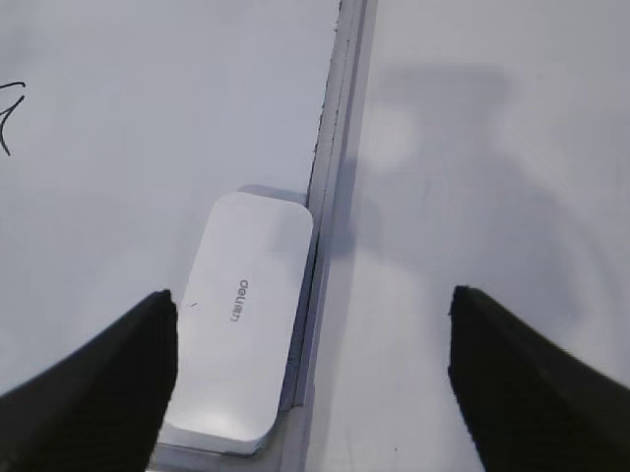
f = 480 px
the eraser at [243, 316] side-to-side offset (centimetres) = left: 3.5
camera range to the eraser at [243, 316] (centimetres) = 25.8
